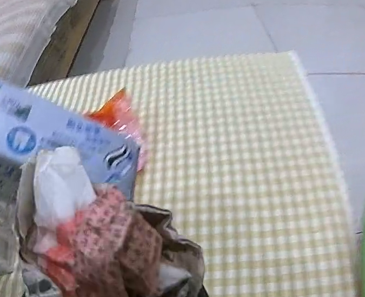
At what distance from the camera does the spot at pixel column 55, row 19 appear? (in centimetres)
About 95.6cm.
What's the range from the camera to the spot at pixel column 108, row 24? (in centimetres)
About 161.3cm.
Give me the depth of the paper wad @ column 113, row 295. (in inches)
About 3.2in.
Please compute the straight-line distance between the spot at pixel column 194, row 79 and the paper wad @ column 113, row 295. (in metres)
About 0.332m.
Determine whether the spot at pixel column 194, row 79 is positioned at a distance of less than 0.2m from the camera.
No.
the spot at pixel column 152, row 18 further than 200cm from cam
No.
